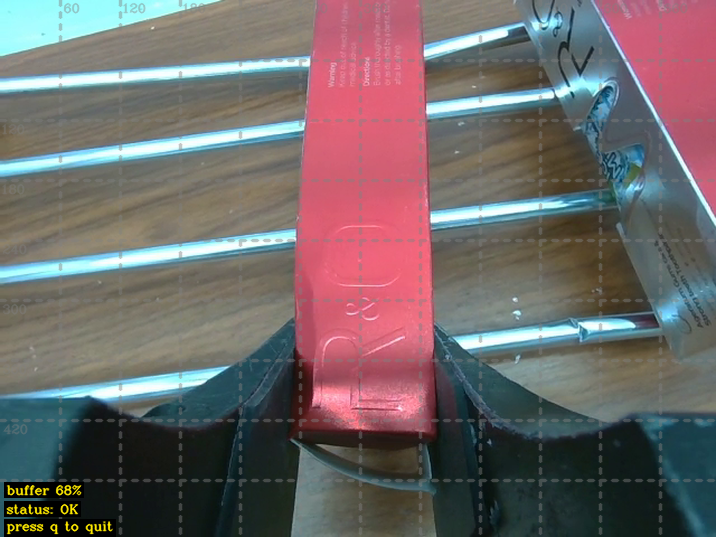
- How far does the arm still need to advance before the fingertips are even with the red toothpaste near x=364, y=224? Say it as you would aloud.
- one centimetre
